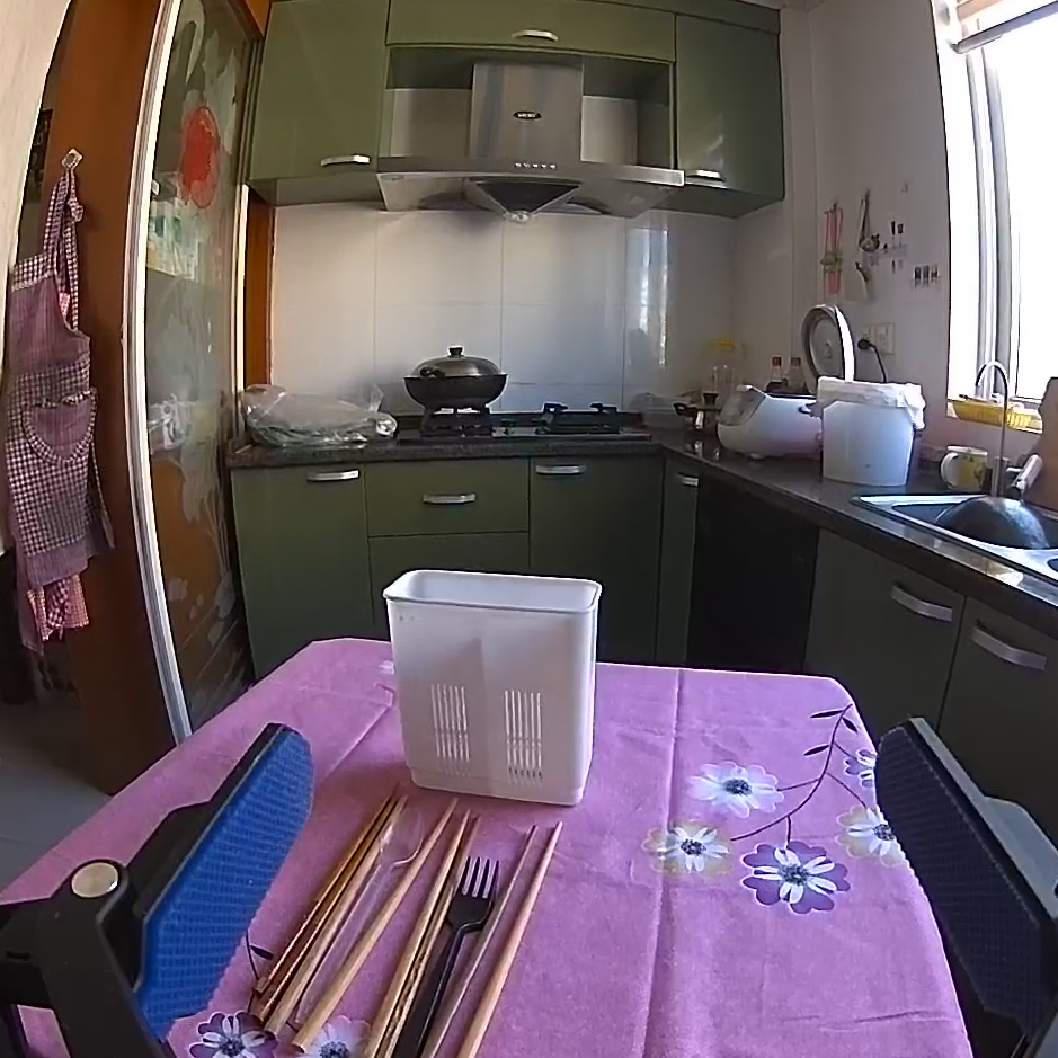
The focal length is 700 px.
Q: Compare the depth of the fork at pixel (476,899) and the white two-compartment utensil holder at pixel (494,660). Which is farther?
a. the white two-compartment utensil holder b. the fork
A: a.
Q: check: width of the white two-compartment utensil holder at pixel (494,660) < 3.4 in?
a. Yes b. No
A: b.
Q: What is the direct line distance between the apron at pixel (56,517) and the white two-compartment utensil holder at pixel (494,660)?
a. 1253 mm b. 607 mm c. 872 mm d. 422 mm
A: a.
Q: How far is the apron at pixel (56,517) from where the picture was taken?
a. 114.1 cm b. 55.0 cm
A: a.
